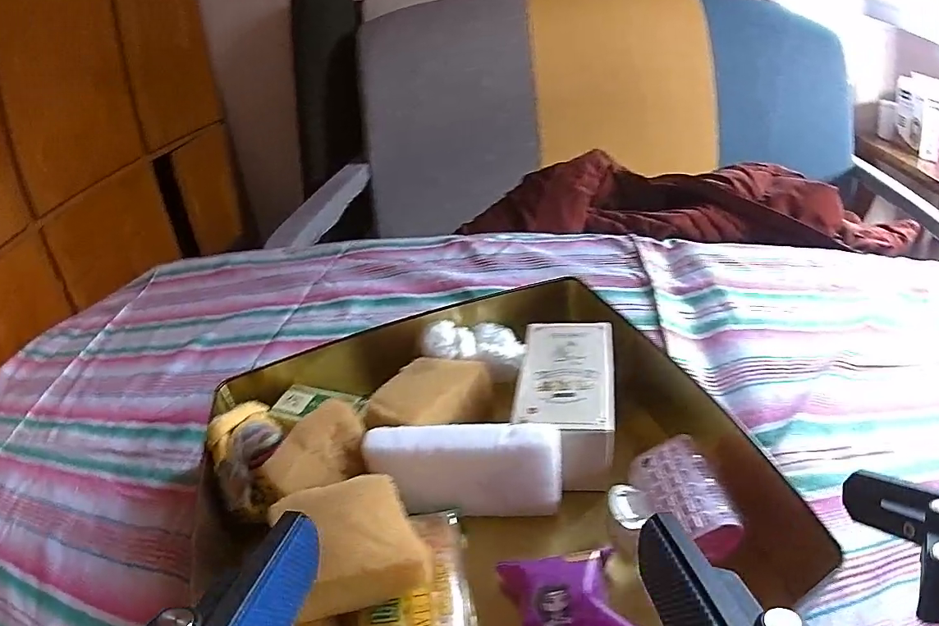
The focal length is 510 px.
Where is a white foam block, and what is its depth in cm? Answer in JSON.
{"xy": [486, 470], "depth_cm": 24.2}
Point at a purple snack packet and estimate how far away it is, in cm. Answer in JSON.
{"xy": [559, 596], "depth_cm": 18.8}
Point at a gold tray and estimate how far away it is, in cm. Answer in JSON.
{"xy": [786, 551], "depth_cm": 19.7}
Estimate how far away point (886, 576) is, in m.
0.189
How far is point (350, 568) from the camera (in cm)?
19.1
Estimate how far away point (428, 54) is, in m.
0.908
